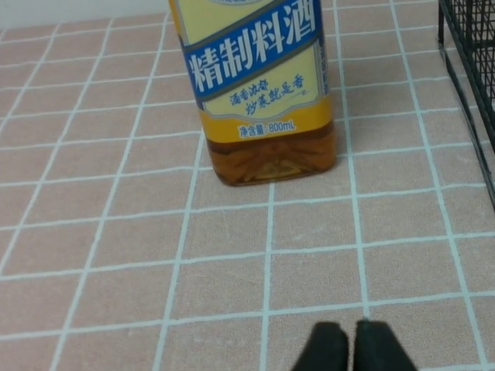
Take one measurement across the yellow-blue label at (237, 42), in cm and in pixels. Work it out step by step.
Physical span ≈ 7.0 cm
Edge pixels: (182, 49), (323, 33)
Span in the image = √((323 - 182)² + (49 - 33)²) = 142 px
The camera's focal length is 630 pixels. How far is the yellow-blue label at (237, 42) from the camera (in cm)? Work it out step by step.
Distance from the camera = focal length · physical span / span in the image = 630 · 7.0 / 142 = 31.1 cm
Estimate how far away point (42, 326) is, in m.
0.31
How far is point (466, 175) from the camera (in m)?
0.37
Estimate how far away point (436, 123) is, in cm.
41.1
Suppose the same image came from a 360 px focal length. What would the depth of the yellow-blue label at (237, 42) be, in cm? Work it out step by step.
Distance from the camera = focal length · physical span / span in the image = 360 · 7.0 / 142 = 17.7 cm
